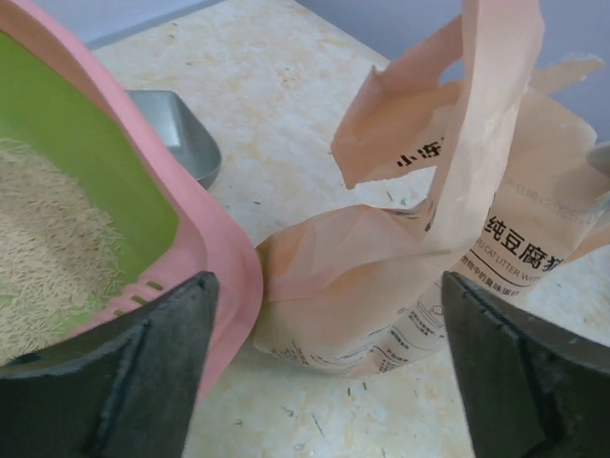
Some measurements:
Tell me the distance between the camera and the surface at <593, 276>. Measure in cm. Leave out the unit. 53.1
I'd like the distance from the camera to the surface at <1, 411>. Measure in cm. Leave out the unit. 5.5
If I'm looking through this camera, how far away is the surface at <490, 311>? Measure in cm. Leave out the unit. 10.4
